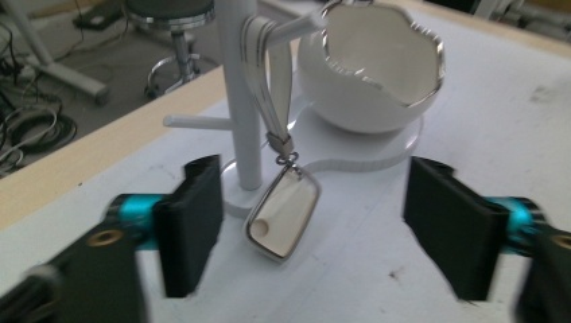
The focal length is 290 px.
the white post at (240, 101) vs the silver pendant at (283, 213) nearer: The white post
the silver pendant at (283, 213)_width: 41 mm
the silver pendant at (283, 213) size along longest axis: 66 mm
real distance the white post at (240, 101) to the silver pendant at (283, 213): 88 mm
